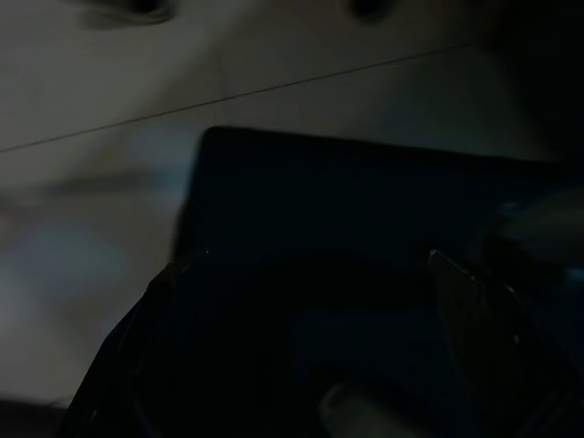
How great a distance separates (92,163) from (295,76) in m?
0.54

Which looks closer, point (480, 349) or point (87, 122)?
point (480, 349)

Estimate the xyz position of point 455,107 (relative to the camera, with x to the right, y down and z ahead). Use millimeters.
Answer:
(412, -274, 937)

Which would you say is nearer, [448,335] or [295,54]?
[448,335]

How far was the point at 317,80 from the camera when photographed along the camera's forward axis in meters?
0.95

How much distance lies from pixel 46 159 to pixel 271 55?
610 millimetres

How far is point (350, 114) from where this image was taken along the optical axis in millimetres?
930

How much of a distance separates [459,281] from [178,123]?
0.92m

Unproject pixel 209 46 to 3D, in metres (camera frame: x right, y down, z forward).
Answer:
(-0.212, -0.441, 0.977)

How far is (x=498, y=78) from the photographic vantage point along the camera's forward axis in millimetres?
942

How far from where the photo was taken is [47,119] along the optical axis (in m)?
0.93

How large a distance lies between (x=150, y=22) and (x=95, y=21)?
0.469 ft

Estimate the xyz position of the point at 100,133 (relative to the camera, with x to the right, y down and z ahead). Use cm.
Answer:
(-46.5, -20.3, 91.7)

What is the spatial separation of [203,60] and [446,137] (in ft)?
2.10

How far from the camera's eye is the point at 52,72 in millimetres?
953

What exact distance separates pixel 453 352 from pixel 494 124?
3.223ft

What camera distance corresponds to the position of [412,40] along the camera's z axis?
983 millimetres

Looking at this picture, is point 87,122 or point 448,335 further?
point 87,122

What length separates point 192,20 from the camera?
3.275 feet

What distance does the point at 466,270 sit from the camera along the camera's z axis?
95mm

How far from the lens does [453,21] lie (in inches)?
39.20
